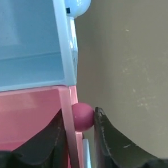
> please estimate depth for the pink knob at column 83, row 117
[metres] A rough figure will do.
0.12 m
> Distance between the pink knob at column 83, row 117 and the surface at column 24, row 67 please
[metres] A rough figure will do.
0.05 m
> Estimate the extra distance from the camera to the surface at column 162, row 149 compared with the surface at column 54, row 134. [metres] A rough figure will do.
0.09 m
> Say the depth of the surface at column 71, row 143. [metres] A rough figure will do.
0.11 m
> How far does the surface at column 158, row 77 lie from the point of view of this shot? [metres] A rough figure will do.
0.17 m
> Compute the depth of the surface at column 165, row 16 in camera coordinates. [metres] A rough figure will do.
0.15 m
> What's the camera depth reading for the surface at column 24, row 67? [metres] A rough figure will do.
0.14 m
